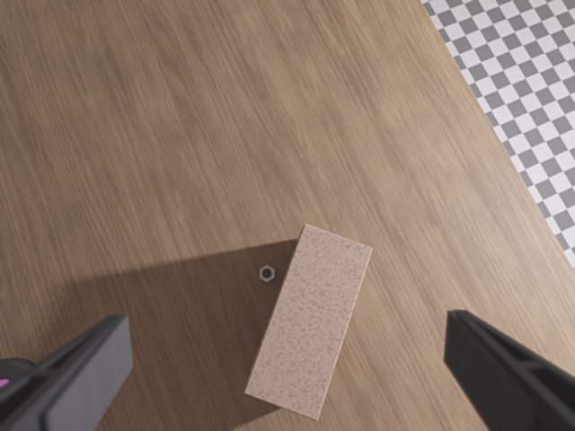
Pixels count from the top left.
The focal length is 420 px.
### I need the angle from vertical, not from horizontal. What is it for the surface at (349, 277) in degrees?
90

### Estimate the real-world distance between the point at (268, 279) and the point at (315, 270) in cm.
9

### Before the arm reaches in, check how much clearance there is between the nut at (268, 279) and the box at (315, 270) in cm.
1

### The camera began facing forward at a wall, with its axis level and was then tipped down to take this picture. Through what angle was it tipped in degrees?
78

